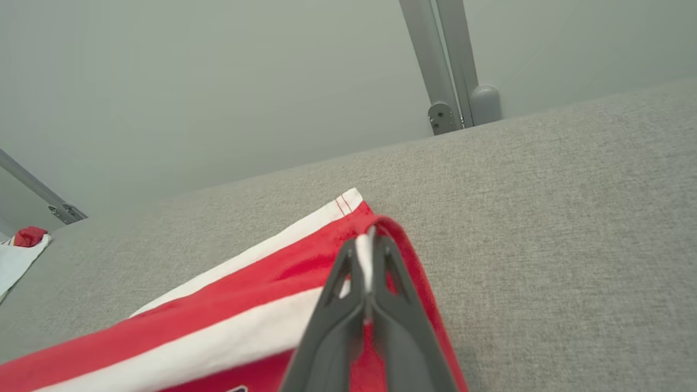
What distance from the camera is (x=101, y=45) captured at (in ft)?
2.04

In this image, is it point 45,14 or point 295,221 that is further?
point 45,14

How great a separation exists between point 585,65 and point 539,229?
16.38 inches

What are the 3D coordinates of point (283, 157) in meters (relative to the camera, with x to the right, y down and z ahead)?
(-0.122, -0.071, 0.710)

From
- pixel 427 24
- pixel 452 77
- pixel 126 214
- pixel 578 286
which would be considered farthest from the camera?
pixel 452 77

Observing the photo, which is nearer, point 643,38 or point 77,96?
point 643,38

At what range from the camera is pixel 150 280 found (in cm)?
29.8

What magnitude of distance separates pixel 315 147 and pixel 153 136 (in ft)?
1.08

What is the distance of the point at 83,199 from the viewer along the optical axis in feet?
3.10

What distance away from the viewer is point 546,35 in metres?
0.48

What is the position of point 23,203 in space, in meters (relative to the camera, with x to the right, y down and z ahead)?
(-0.795, 0.017, 0.907)

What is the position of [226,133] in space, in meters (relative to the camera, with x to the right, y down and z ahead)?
(-0.224, -0.115, 0.698)

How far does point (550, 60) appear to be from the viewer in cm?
50.0

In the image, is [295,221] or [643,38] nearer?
[295,221]

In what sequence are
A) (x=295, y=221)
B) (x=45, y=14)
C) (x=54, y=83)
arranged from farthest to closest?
(x=54, y=83), (x=45, y=14), (x=295, y=221)

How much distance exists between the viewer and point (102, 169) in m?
0.84

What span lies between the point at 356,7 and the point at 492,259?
425 mm

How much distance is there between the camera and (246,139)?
698 mm

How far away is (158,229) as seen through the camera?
1.206ft

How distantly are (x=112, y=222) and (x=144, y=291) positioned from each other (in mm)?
193

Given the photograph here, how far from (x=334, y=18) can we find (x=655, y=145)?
42.3 centimetres

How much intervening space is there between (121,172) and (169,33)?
0.40 metres

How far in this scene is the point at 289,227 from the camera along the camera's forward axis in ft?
0.87
